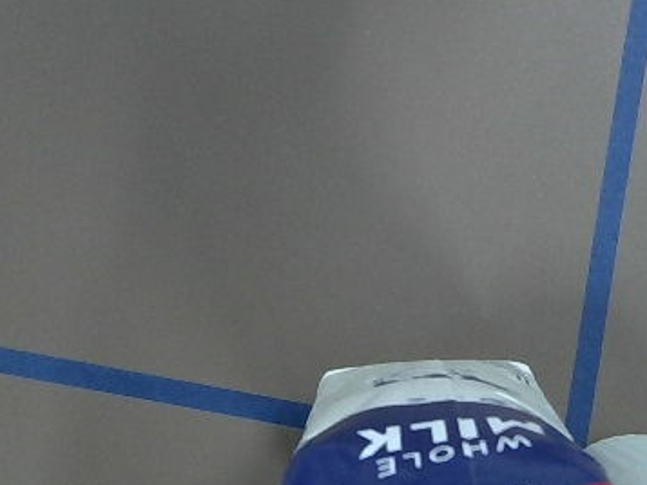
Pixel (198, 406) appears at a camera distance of 340 millimetres.
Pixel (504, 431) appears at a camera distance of 185 millimetres.
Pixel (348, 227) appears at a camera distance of 341 millimetres.
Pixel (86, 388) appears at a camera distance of 344 millimetres.
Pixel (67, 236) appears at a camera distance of 348 millimetres.
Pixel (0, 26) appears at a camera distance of 355 millimetres.
